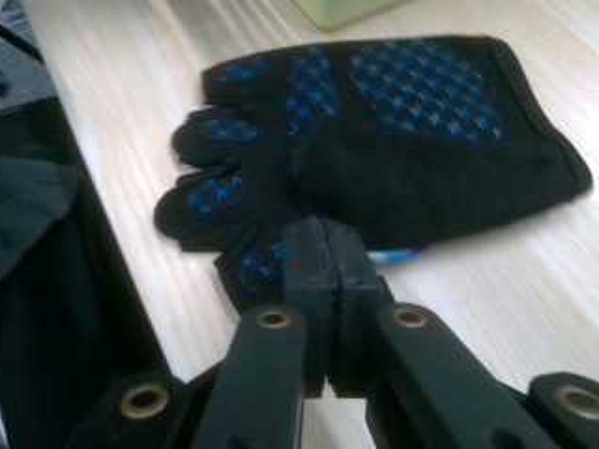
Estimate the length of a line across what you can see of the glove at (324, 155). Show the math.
Real size ≈ 13.5 cm
Edge pixels: (156, 212), (528, 88)
Apparent size = sqrt((528 - 156)^2 + (212 - 88)^2) = 392 px
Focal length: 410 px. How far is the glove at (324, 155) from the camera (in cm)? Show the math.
Depth = focal length * real size / apparent size = 410 * 13.5 / 392 = 14.1 cm
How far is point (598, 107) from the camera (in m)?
0.149
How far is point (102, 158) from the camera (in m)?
0.137
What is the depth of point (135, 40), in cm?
16.1
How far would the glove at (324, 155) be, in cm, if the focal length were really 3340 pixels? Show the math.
Depth = focal length * real size / apparent size = 3340 * 13.5 / 392 = 115.0 cm
